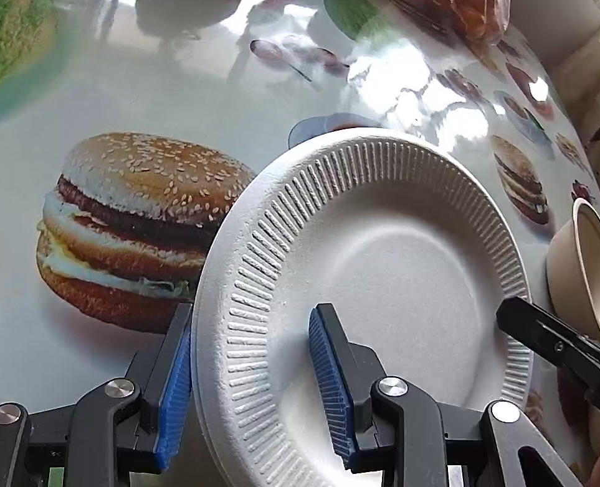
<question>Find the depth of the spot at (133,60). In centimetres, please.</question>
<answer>16.0 cm, roughly.</answer>
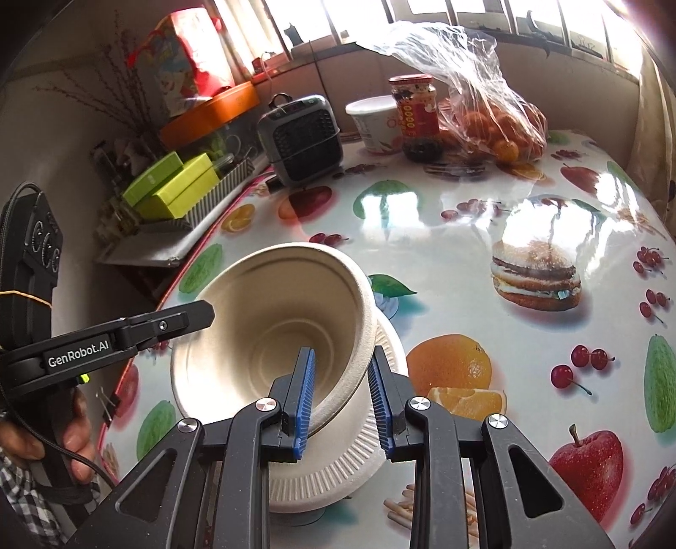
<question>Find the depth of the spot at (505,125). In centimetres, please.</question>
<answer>26.2 cm, roughly.</answer>
